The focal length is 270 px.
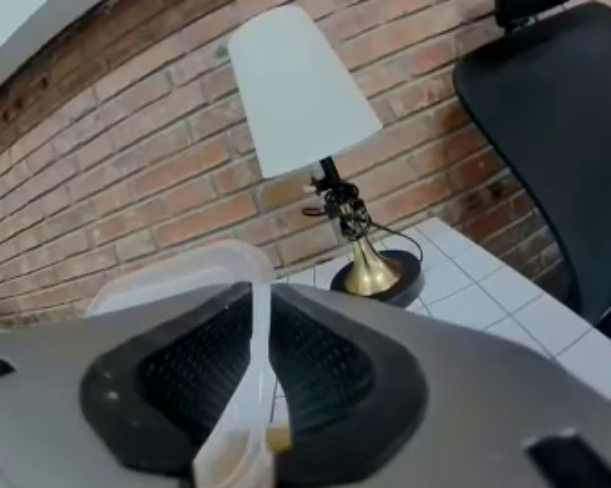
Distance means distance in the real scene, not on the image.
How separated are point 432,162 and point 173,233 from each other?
54.3 centimetres

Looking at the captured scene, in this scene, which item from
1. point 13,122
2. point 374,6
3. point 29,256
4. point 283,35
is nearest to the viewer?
point 283,35

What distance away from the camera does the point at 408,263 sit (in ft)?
1.269

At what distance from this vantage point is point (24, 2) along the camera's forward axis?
21.6 cm

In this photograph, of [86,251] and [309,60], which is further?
[86,251]

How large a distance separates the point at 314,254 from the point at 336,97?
355 mm

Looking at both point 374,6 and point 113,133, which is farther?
point 113,133

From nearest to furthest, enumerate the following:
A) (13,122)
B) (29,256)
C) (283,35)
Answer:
(283,35)
(13,122)
(29,256)

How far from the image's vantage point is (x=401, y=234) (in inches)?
19.77

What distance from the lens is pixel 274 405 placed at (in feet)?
0.964

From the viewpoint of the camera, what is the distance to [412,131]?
47.7 cm

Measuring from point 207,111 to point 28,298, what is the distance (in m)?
0.850

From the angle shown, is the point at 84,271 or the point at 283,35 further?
the point at 84,271

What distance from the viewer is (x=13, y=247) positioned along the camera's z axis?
1.895ft

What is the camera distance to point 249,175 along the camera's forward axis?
1.643 ft

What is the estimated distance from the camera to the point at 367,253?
0.378 m

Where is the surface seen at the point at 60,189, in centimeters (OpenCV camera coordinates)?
(-59.4, -9.2, 50.8)

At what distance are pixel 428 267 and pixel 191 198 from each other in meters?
0.438

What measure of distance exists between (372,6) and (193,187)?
505 mm

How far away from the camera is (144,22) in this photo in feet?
1.213

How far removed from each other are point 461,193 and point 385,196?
0.160 m

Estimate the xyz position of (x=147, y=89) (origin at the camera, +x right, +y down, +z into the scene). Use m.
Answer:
(-0.317, -0.295, 0.429)

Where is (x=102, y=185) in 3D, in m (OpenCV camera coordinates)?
(-0.452, -0.104, 0.505)
